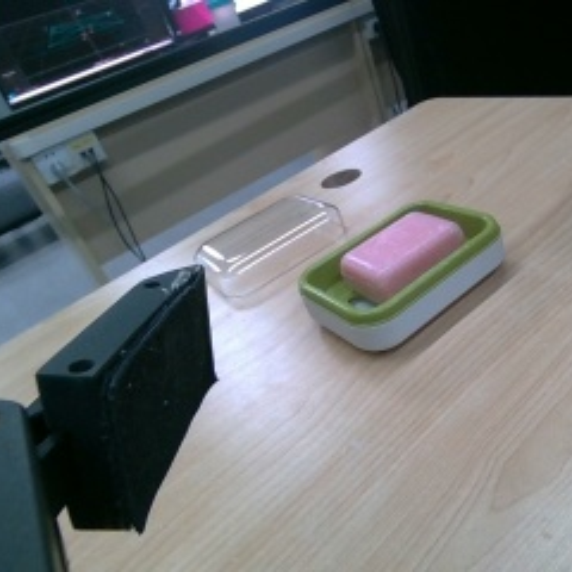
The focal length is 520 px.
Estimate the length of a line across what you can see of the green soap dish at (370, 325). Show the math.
True span ~ 13.4 cm
Opposite edges: (326, 325), (481, 214)
Span in pixels = sqrt((481 - 326)**2 + (325 - 214)**2) = 191 px
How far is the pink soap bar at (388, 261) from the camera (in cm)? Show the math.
True span ~ 7.9 cm
Opposite edges: (354, 284), (449, 221)
Span in pixels = sqrt((449 - 354)**2 + (284 - 221)**2) = 114 px
Depth = focal length * true span / span in pixels = 520 * 7.9 / 114 = 36.0 cm
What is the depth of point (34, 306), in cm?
227.8
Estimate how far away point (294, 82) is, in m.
1.712
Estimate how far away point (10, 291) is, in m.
2.484
